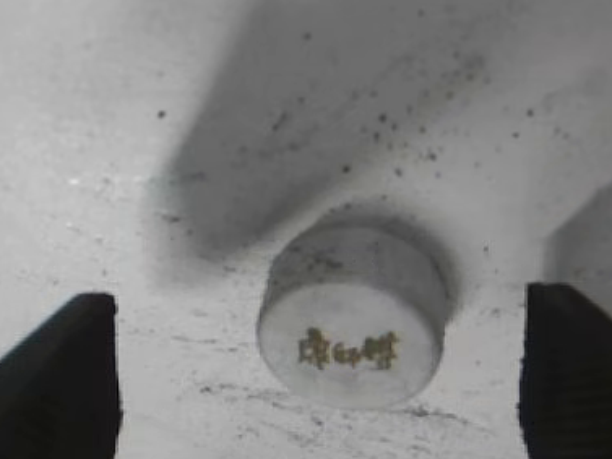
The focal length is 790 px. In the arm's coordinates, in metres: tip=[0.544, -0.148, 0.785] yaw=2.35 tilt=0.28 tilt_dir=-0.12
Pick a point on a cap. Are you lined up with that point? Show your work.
Cap: pixel (354, 313)
Spot straight below the gripper: (322, 350)
Gap right in the picture: about 0.005 m
Gap up in the picture: about 0.008 m
Picture right, in the arm's axes = (cos(yaw), sin(yaw)) = (cos(2.35), sin(2.35)) = (-0.703, 0.711)
Picture up, in the arm's axes = (-sin(yaw), cos(yaw)) = (-0.711, -0.703)
Move = gap right * picture right + gap up * picture up = 0.005 * (-0.703, 0.711) + 0.008 * (-0.711, -0.703) = (-0.009, -0.002) m
Target = tip + move = (0.544, -0.148) + (-0.009, -0.002) = (0.535, -0.150) m
Distance to move = sqrt((-0.009)^2 + (-0.002)^2) = 0.009 m
Lined up (within 0.02 m)? 0.009 < 0.02, so yes
